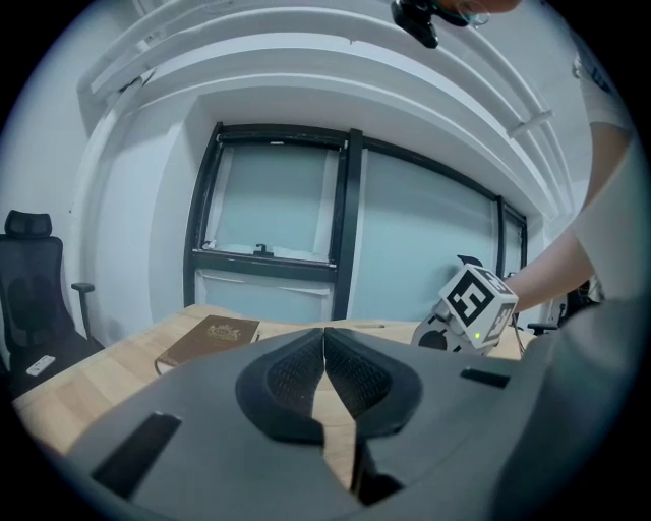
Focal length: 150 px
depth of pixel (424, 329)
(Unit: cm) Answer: 21.3cm.
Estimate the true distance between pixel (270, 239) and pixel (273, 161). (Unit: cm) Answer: 50.3cm.
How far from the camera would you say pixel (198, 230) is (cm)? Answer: 74.5cm.
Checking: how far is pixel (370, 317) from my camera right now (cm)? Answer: 96.5cm.
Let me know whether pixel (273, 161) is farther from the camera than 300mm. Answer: Yes.
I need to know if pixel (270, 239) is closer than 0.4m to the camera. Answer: No.
